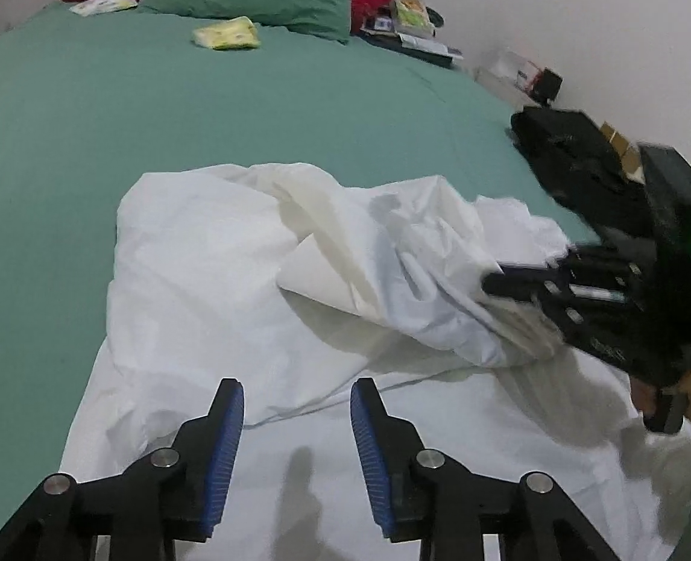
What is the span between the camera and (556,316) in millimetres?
176

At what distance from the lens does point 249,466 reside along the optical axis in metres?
0.140

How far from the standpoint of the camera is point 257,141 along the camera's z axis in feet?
1.100

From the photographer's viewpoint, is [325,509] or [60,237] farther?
[60,237]

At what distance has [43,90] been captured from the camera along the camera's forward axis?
0.303 meters

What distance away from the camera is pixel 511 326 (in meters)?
0.201

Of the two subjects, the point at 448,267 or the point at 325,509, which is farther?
the point at 448,267

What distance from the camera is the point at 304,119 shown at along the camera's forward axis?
407 millimetres

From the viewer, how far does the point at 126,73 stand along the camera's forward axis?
383 millimetres

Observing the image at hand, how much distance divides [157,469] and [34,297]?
162 mm

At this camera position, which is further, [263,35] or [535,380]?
[263,35]

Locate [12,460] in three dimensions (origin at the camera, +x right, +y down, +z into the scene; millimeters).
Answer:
(-142, 79, 98)

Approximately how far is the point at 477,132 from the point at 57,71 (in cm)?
71.0

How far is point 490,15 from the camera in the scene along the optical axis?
1632 millimetres

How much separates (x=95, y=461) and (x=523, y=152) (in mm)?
791

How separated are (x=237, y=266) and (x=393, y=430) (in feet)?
0.453

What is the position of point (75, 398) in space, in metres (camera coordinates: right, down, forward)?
(-0.123, 0.055, 0.132)

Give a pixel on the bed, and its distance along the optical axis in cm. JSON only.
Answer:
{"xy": [121, 102], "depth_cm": 32.1}
